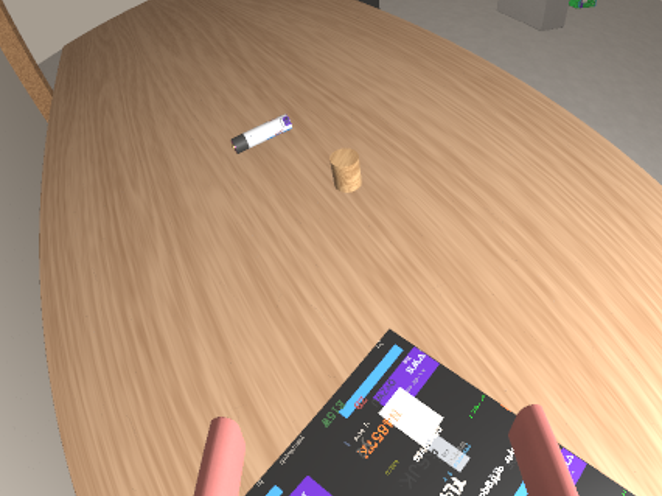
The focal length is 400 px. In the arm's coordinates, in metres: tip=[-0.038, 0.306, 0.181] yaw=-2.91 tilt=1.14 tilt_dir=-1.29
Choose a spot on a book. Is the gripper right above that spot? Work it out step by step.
Book: pixel (409, 495)
Where the gripper would land if it went straight down: (387, 469)
Gap right in the image ≈ 0.011 m
Gap up in the image ≈ -0.016 m
Image right, in the arm's axes = (cos(yaw), sin(yaw)) = (cos(-2.91), sin(-2.91)) = (-0.973, -0.230)
Image up, in the arm's axes = (-sin(yaw), cos(yaw)) = (0.230, -0.973)
Move = gap right × image right + gap up × image up = 0.011 × (-0.973, -0.230) + (-0.016) × (0.230, -0.973) = (-0.014, 0.013) m
Goal = tip + move = (-0.038, 0.306) + (-0.014, 0.013) = (-0.052, 0.319) m
Distance to move = √((-0.014)² + 0.013²) = 0.019 m
Lined up (within 0.02 m)? 0.019 < 0.02, so yes
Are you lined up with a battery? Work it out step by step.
Battery: pixel (261, 134)
Where the gripper would land if it went straight down: (387, 469)
Gap right in the image ≈ -0.107 m
Gap up in the image ≈ 0.323 m
Image right, in the arm's axes = (cos(yaw), sin(yaw)) = (cos(-2.91), sin(-2.91)) = (-0.973, -0.230)
Image up, in the arm's axes = (-sin(yaw), cos(yaw)) = (0.230, -0.973)
Move = gap right × image right + gap up × image up = -0.107 × (-0.973, -0.230) + 0.323 × (0.230, -0.973) = (0.178, -0.290) m
Goal = tip + move = (-0.038, 0.306) + (0.178, -0.290) = (0.140, 0.016) m
Distance to move = √(0.178² + (-0.290)²) = 0.340 m
Lined up (within 0.02 m)? 0.340 ≥ 0.02, so no
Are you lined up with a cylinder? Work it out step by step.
Cylinder: pixel (345, 170)
Where the gripper would land if it went straight down: (387, 469)
Gap right in the image ≈ -0.018 m
Gap up in the image ≈ 0.236 m
Image right, in the arm's axes = (cos(yaw), sin(yaw)) = (cos(-2.91), sin(-2.91)) = (-0.973, -0.230)
Image up, in the arm's axes = (-sin(yaw), cos(yaw)) = (0.230, -0.973)
Move = gap right × image right + gap up × image up = -0.018 × (-0.973, -0.230) + 0.236 × (0.230, -0.973) = (0.072, -0.225) m
Goal = tip + move = (-0.038, 0.306) + (0.072, -0.225) = (0.034, 0.081) m
Distance to move = √(0.072² + (-0.225)²) = 0.236 m
Lined up (within 0.02 m)? 0.236 ≥ 0.02, so no
